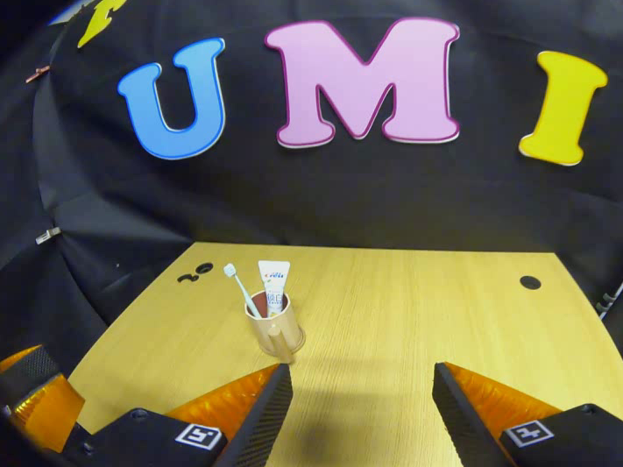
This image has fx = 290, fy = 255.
How far away from the viewer does the surface at <380, 178> sit? No need to be exact. Don't use digits.
fifty-seven centimetres

How far away from the viewer does the cup @ <277, 330> sit? No need to be exact. Don't use digits.
forty centimetres

How far away from the viewer does the surface at <239, 396> sit? No need to be exact. Don't use digits.
eleven centimetres

How far away from the viewer does the surface at <456, 360> sit? No need to be exact. Don't use digits.
thirty-six centimetres

How far away from the viewer does the surface at <288, 251> sit? No need to be exact. Don't use digits.
seventy-seven centimetres

